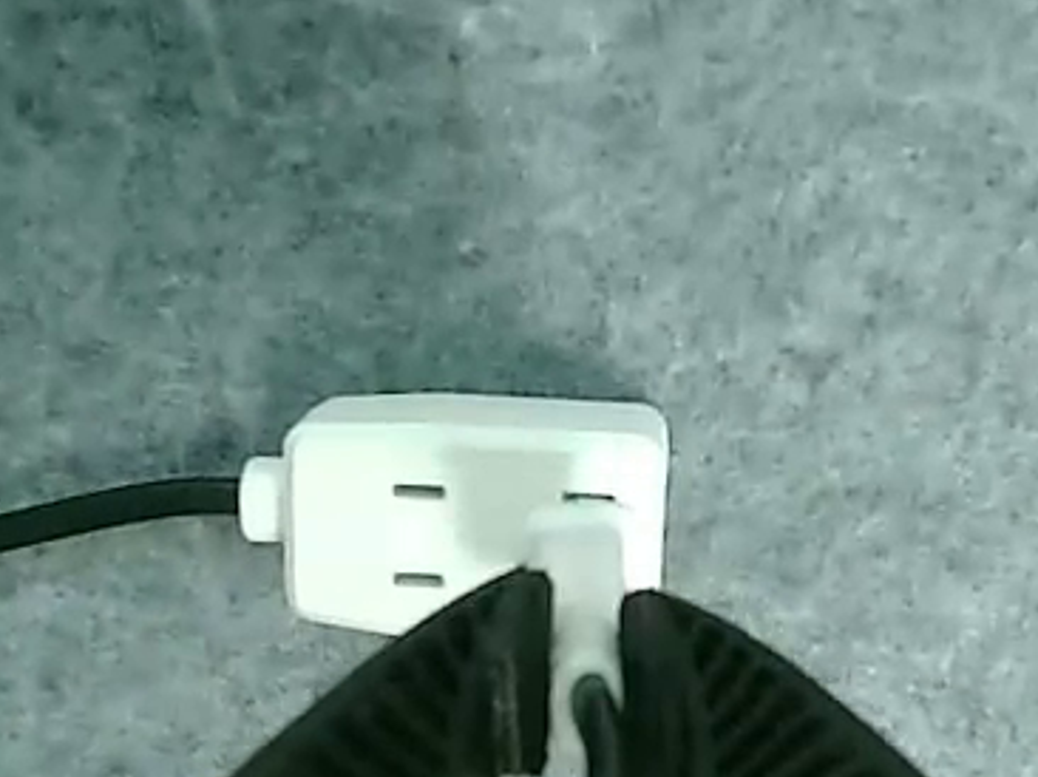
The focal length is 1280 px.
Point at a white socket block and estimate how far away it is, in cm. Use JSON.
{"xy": [404, 497], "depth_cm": 15.2}
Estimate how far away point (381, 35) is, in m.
0.167
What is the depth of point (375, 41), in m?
0.168
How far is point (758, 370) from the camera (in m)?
0.177
